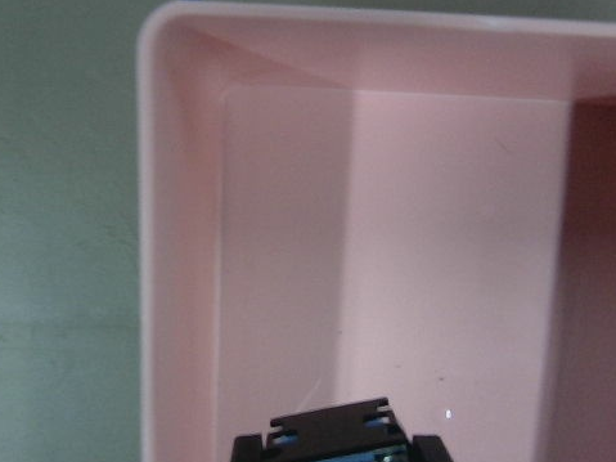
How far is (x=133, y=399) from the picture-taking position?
28.1cm

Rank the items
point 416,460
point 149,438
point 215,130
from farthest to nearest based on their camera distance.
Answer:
point 215,130, point 149,438, point 416,460

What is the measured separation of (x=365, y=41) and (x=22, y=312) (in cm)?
20.3

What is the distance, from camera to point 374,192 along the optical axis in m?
0.266

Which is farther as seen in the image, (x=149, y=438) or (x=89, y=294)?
(x=89, y=294)

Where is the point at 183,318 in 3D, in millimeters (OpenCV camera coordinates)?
(-45, 32, 215)

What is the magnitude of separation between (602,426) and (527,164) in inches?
5.09

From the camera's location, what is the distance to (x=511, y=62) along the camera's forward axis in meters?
0.198

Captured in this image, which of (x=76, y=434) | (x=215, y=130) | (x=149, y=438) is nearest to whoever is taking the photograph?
(x=149, y=438)

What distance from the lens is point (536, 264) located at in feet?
0.886

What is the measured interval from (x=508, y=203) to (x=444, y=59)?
0.093m

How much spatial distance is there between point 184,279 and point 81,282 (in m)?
0.085

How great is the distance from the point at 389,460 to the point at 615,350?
18.5 cm

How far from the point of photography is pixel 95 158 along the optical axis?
0.879 ft

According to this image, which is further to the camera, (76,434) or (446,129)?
(76,434)

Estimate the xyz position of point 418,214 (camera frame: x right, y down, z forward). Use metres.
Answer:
(0.049, -0.007, 0.267)

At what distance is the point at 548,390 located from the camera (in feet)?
0.911

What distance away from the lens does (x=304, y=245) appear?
268 millimetres

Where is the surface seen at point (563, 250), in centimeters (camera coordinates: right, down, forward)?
(11.4, 0.9, 26.9)

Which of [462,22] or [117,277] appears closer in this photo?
[462,22]

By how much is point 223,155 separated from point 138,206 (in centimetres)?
4.6

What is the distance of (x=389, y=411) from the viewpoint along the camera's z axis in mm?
153

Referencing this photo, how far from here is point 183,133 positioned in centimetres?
20.7
